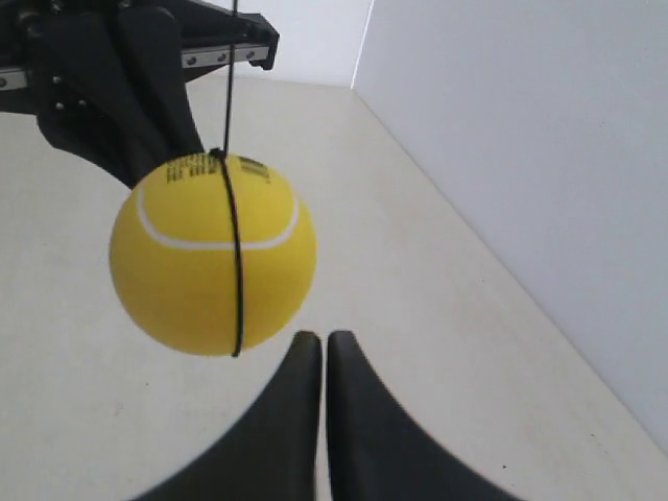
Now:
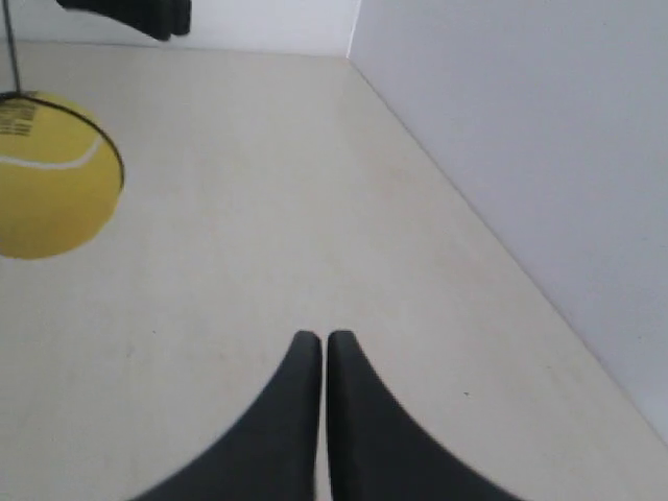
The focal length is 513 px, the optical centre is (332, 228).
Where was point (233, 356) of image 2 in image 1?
[235, 412]
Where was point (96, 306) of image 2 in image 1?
[80, 350]
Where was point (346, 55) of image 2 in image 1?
[350, 86]
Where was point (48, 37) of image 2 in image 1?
hidden
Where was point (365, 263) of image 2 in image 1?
[381, 305]
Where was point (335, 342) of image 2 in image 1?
on the gripper
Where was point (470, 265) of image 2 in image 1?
[493, 310]
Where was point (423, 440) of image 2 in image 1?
on the gripper
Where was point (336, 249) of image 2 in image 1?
[348, 290]
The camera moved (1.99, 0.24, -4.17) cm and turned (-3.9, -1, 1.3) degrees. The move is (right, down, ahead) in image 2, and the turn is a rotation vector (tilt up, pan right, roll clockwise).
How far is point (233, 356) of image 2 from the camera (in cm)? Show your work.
Same point in image 1: (235, 412)
Lens distortion: small
Corrected for the turn = (235, 412) rotated by (3.9, 1, -1.3) degrees = (250, 375)
Disparity in y = 375 − 356 = 19 px
Pixels from centre = 375 − 228 = 147 px
Depth = (focal length × move down − pixels from centre × move ahead) ÷ disparity = (513 × 0.24 − 147 × (-4.17)) ÷ 19 = (123.12 − (-612.99)) ÷ 19 = 736.11 ÷ 19 = 38.7 cm
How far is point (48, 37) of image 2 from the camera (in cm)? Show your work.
Same point in image 1: hidden, so can't triangulate
Depth by eye ≈ 76.7 cm
